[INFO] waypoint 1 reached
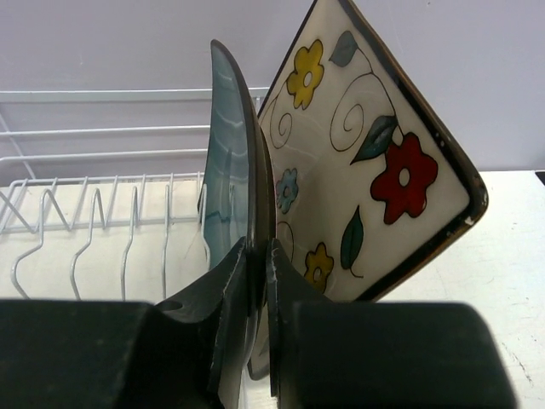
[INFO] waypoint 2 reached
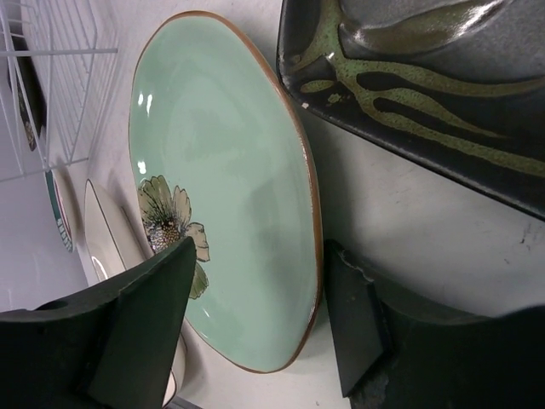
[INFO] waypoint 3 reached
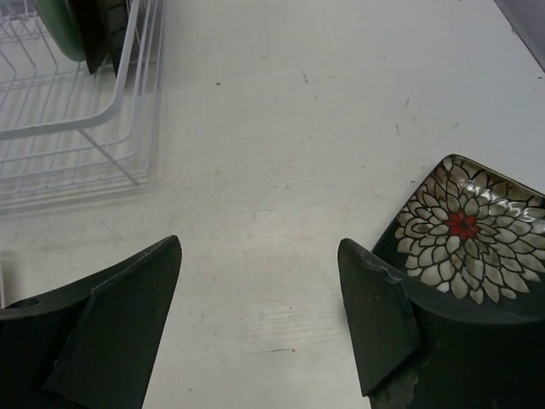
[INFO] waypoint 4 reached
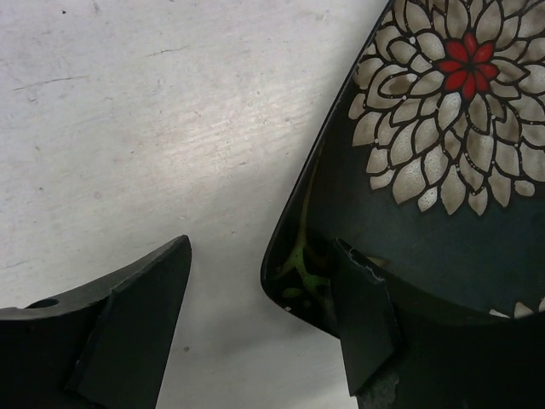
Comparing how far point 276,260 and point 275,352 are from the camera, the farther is point 275,352.
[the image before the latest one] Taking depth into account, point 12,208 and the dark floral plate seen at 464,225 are 47.4 centimetres apart.
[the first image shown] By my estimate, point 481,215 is 10.5 centimetres from the camera.
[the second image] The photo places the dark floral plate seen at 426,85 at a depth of 8.6 centimetres.
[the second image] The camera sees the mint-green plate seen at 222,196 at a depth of 19.6 centimetres.
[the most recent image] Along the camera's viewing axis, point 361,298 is 10.0 centimetres out.
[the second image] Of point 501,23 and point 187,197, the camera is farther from point 187,197.
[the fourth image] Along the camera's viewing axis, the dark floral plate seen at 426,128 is 15.5 centimetres out.
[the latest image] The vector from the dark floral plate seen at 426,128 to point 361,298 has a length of 9.6 centimetres.
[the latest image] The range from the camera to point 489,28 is 15.1 centimetres.
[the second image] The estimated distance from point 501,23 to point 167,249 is 12.0 centimetres.
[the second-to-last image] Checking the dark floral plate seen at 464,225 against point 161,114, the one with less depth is the dark floral plate seen at 464,225.
